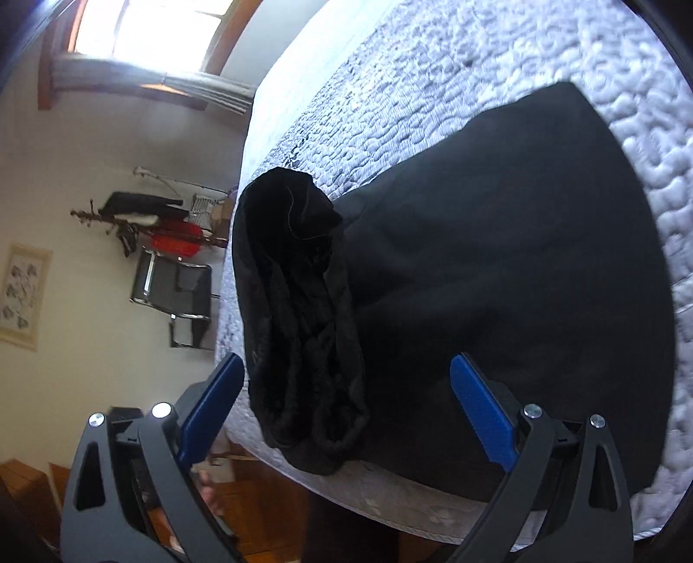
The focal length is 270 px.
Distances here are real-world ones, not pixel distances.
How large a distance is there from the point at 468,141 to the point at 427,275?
0.346ft

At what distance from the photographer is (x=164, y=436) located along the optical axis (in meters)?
0.053

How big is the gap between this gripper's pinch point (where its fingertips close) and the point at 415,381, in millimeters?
72

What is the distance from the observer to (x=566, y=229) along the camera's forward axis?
4.23 inches

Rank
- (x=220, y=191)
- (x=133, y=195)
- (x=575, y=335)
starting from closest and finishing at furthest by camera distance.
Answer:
1. (x=575, y=335)
2. (x=133, y=195)
3. (x=220, y=191)

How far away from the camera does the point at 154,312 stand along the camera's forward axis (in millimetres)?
1797

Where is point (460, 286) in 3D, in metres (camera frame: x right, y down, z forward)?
(0.070, 0.002, 0.157)

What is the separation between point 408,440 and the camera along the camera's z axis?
0.171 meters

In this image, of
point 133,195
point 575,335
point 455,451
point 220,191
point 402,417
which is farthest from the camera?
point 220,191

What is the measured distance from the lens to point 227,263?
2.650 ft

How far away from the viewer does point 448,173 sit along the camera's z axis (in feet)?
0.563

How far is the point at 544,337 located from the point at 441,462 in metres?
0.109

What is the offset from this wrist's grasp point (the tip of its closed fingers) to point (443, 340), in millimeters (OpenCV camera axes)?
(60, 0, 33)

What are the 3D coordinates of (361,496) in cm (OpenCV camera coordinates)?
(1.3, 21.4, 20.6)

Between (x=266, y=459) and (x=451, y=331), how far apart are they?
0.422 meters

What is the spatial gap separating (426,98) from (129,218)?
2229 mm

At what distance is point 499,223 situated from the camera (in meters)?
0.140

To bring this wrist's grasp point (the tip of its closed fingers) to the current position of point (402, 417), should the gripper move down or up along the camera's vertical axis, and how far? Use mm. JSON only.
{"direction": "down", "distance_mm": 62}

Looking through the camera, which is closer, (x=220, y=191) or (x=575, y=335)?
(x=575, y=335)

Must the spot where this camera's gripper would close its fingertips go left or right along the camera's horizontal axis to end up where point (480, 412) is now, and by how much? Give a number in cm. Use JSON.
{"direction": "right", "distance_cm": 4.7}

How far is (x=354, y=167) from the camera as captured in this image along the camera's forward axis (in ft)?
0.990

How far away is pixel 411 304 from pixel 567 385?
11.9 centimetres

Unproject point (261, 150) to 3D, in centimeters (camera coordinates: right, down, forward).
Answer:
(-29.2, -45.0, 78.5)

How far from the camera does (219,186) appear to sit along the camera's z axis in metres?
2.522

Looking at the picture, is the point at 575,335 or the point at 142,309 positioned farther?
the point at 142,309

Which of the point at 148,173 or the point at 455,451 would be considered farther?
the point at 148,173

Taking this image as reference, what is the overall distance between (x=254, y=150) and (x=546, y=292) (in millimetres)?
1025
